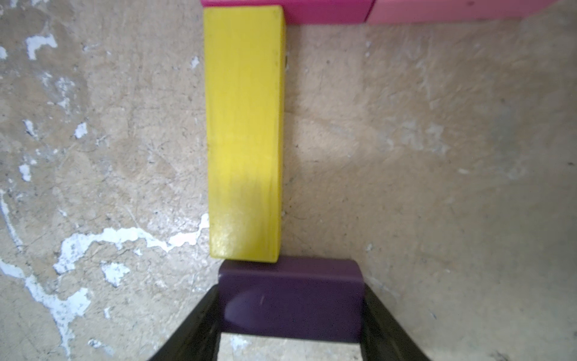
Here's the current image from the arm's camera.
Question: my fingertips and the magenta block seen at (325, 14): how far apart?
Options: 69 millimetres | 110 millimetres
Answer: 110 millimetres

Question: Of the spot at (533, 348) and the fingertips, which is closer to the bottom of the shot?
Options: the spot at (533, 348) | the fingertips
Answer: the spot at (533, 348)

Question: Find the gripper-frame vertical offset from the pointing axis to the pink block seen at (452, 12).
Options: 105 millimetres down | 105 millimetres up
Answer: 105 millimetres up

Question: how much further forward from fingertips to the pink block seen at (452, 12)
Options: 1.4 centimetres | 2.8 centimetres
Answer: 2.8 centimetres

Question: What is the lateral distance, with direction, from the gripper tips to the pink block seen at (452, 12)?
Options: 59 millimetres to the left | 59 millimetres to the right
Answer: 59 millimetres to the right

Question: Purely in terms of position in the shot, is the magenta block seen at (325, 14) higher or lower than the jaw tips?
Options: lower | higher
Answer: higher

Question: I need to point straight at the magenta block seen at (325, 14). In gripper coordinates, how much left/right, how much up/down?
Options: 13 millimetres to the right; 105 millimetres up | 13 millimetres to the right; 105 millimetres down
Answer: 13 millimetres to the right; 105 millimetres up

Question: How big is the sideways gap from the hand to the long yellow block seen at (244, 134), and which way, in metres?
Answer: 0.017 metres to the left

